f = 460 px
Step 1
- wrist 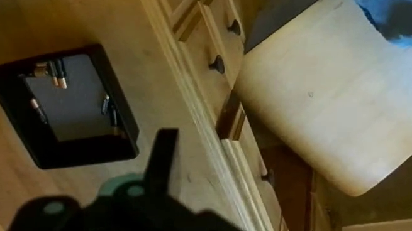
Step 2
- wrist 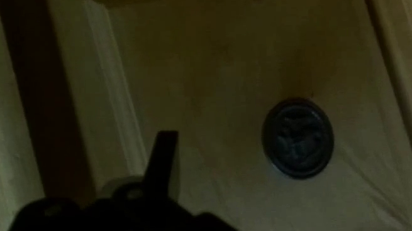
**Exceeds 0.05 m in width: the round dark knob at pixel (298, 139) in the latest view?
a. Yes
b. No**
b

